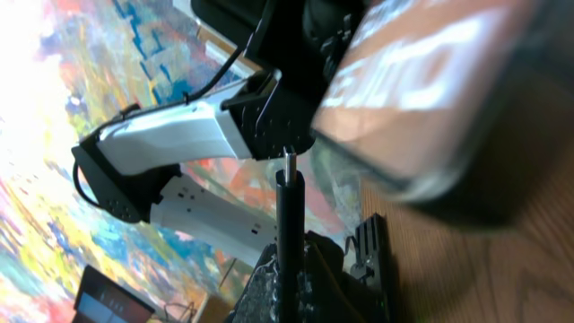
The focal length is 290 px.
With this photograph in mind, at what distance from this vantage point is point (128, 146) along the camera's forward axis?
299 millimetres

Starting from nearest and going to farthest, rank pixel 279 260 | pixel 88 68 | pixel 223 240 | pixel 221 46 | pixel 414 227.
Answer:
pixel 279 260 → pixel 223 240 → pixel 414 227 → pixel 221 46 → pixel 88 68

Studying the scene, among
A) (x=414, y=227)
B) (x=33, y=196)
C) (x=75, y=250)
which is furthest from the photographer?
(x=75, y=250)

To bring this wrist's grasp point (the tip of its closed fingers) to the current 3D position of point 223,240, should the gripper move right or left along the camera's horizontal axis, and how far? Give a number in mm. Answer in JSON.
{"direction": "left", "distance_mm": 75}

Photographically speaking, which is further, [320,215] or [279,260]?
[320,215]

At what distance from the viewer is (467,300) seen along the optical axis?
33.6cm

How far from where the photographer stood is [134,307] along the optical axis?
1270 mm

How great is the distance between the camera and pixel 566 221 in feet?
0.979

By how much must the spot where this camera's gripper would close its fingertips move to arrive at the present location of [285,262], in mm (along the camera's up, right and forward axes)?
(6, 1, -14)

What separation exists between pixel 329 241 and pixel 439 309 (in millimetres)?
156

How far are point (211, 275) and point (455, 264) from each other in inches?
49.72

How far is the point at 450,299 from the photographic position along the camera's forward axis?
355 mm

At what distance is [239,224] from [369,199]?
407 mm

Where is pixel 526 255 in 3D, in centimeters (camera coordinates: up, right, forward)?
(-10.3, 26.2, 31.2)

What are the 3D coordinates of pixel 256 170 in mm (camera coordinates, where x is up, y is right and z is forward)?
(-39, -101, 1055)

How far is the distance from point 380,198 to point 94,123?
1030 mm

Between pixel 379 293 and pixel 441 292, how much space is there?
0.084 metres

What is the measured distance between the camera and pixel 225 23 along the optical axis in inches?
7.77

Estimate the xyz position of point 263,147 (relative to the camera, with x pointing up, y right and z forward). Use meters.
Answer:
(0.010, -0.016, 0.227)

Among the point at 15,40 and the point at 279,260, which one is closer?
the point at 279,260

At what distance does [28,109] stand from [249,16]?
1.318 m

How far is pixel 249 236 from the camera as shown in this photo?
14.54 inches

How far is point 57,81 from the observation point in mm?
1005

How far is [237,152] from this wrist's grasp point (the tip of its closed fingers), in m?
0.158

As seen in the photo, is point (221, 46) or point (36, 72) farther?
point (36, 72)

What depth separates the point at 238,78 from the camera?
0.878 meters

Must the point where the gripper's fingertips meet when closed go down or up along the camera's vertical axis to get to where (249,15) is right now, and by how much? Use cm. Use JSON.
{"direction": "up", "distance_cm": 12.7}
